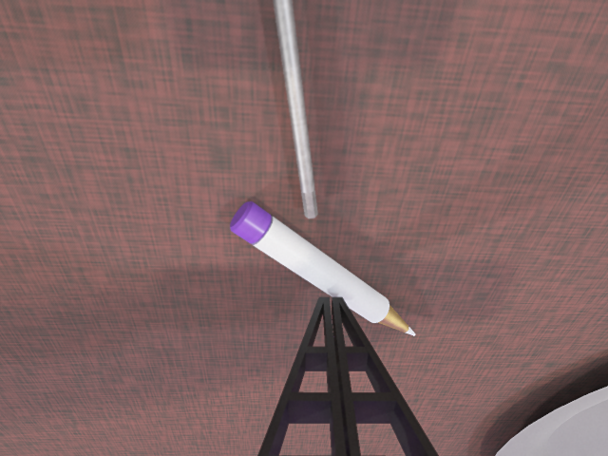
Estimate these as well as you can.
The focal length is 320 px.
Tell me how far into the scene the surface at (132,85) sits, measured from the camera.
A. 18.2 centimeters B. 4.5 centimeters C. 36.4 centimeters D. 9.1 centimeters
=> D.
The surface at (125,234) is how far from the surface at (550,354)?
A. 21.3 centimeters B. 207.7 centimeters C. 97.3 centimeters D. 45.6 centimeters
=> A.
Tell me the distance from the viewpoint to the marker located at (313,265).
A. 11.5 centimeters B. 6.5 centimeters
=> A.
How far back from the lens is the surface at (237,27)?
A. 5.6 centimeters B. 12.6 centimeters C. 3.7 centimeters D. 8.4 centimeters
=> D.
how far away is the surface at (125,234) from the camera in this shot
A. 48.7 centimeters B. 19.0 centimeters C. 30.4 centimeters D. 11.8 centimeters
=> D.
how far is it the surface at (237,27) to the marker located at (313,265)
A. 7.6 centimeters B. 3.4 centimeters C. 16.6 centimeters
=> A.
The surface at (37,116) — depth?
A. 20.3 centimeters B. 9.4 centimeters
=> B.
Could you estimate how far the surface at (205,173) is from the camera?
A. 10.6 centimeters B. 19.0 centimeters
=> A.
